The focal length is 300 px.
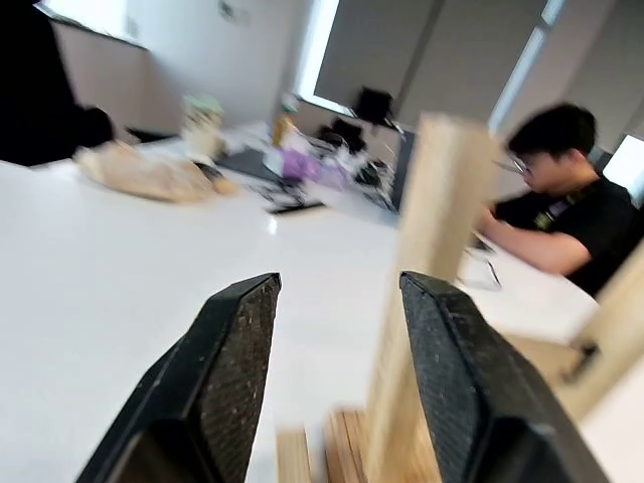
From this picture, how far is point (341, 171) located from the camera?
968mm

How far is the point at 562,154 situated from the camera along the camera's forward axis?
2.952 ft

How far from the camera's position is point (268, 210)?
61.7 cm

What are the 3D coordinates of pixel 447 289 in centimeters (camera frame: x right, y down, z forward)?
(2.9, 0.7, 7.6)

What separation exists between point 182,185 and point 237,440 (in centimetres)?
54.7

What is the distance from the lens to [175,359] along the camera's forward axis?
0.191 feet

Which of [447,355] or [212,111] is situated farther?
[212,111]

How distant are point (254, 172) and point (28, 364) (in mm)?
665

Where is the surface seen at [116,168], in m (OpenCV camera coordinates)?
(-0.348, -0.149, 0.493)

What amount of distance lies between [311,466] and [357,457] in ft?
0.11

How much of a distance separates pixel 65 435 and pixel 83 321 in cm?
10.5

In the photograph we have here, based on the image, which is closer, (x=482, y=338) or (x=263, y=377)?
(x=482, y=338)

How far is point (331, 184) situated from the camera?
3.177ft

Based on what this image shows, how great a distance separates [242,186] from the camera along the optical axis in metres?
0.70

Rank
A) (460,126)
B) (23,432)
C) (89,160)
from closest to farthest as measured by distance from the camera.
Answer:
(460,126), (23,432), (89,160)

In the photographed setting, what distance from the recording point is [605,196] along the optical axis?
2.833 feet

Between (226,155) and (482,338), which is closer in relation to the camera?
(482,338)

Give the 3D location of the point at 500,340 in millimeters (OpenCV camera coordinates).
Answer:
(34, 16, 61)

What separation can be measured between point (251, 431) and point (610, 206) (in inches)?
43.78

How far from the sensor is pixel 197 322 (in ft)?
0.22

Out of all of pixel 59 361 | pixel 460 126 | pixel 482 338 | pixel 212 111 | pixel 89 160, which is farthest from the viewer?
pixel 212 111

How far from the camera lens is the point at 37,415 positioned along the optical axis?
187 mm
